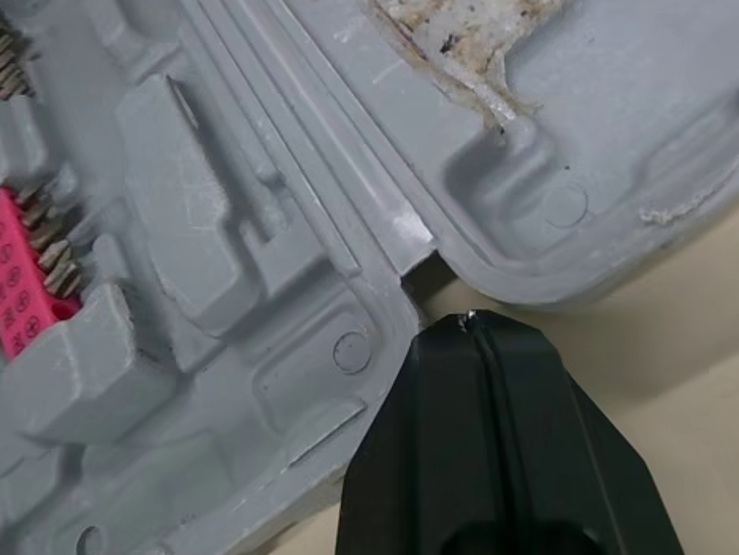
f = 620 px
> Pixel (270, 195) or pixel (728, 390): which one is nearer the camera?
pixel (728, 390)
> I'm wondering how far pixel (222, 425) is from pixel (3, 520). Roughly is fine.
around 7 cm
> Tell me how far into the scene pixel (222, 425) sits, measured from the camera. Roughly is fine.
around 13 cm
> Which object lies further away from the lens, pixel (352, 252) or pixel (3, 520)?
pixel (3, 520)
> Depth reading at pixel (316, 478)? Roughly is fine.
around 10 cm
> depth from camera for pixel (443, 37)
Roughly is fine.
around 13 cm
